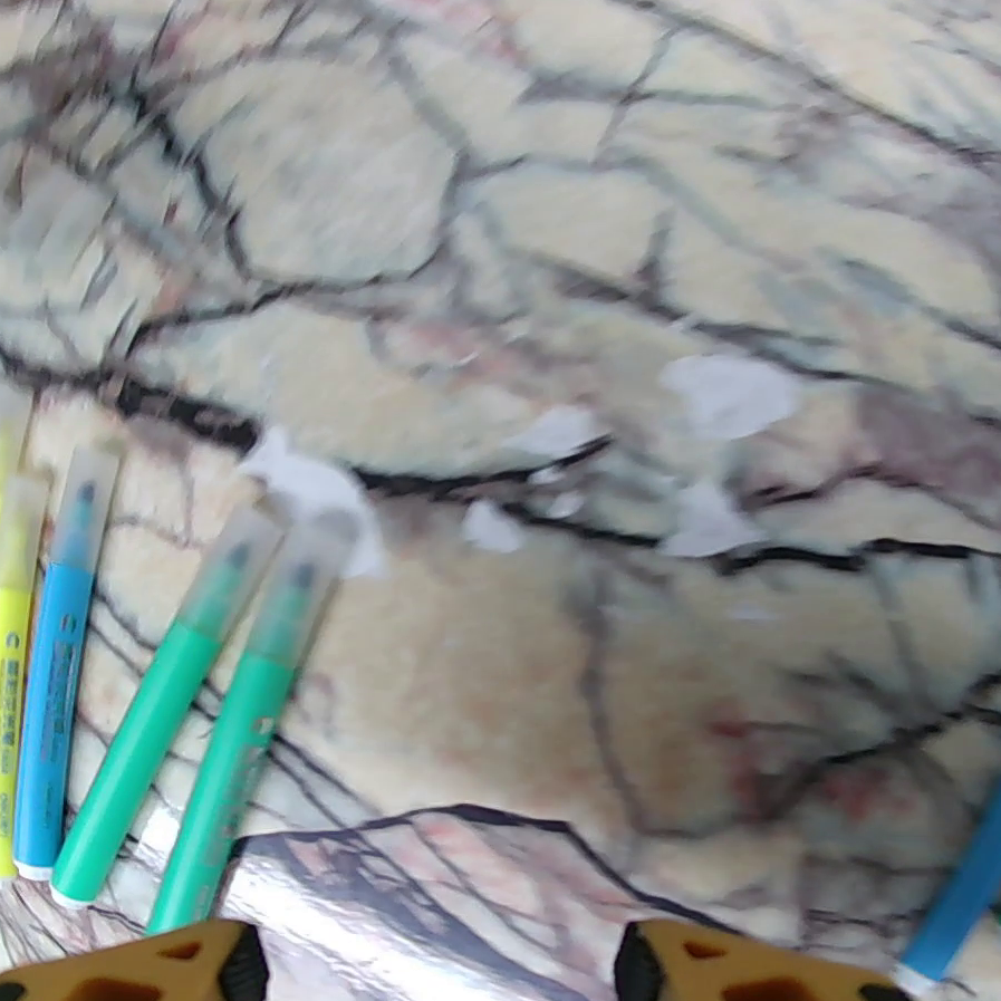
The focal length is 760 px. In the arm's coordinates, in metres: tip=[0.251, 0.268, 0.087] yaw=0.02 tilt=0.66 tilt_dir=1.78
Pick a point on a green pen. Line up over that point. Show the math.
Green pen: at (236, 560)
Where the gripper would land: (508, 789)
Offset right in the image: about -0.070 m
Offset up in the image: about 0.058 m
Image right, in the arm's axes = (cos(yaw), sin(yaw)) = (cos(0.02), sin(0.02)) = (1.000, 0.020)
Image up, in the arm's axes = (-sin(yaw), cos(yaw)) = (-0.020, 1.000)
Move = offset right * image right + offset up * image up = -0.070 * (1.000, 0.020) + 0.058 * (-0.020, 1.000) = (-0.071, 0.057) m
Target = tip + move = (0.251, 0.268) + (-0.071, 0.057) = (0.180, 0.325) m
Distance to move = sqrt((-0.071)^2 + 0.057^2) = 0.091 m
Lined up to begin with (within 0.02 m)? 0.091 >= 0.02, so no
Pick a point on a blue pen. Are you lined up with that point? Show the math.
Blue pen: at (63, 613)
Where the gripper would land: (508, 789)
Offset right in the image: about -0.125 m
Offset up in the image: about 0.044 m
Image right, in the arm's axes = (cos(yaw), sin(yaw)) = (cos(0.02), sin(0.02)) = (1.000, 0.020)
Image up, in the arm's axes = (-sin(yaw), cos(yaw)) = (-0.020, 1.000)
Move = offset right * image right + offset up * image up = -0.125 * (1.000, 0.020) + 0.044 * (-0.020, 1.000) = (-0.126, 0.041) m
Target = tip + move = (0.251, 0.268) + (-0.126, 0.041) = (0.125, 0.309) m
Distance to move = sqrt((-0.126)^2 + 0.041^2) = 0.133 m
Lined up (within 0.02 m)? 0.133 >= 0.02, so no
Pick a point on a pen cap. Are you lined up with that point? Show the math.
Pen cap: at (22, 501)
Where the gripper would land: (508, 789)
Offset right in the image: about -0.148 m
Offset up in the image: about 0.079 m
Image right, in the arm's axes = (cos(yaw), sin(yaw)) = (cos(0.02), sin(0.02)) = (1.000, 0.020)
Image up, in the arm's axes = (-sin(yaw), cos(yaw)) = (-0.020, 1.000)
Move = offset right * image right + offset up * image up = -0.148 * (1.000, 0.020) + 0.079 * (-0.020, 1.000) = (-0.150, 0.076) m
Target = tip + move = (0.251, 0.268) + (-0.150, 0.076) = (0.101, 0.344) m
Distance to move = sqrt((-0.150)^2 + 0.076^2) = 0.168 m
Lined up (within 0.02 m)? 0.168 >= 0.02, so no
